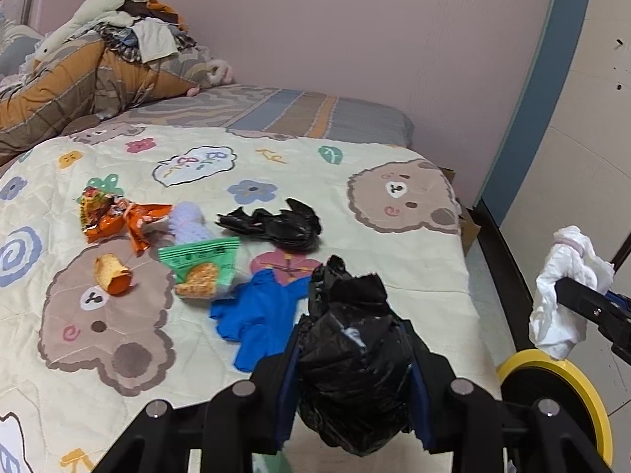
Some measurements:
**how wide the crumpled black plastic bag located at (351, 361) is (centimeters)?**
3.9

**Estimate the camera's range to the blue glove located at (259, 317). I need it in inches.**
9.5

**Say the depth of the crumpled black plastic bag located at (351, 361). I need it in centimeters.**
9.0

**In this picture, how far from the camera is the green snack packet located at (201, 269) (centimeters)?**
23.7

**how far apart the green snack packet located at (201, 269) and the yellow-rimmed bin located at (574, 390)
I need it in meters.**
0.547

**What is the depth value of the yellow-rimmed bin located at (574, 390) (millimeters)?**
349

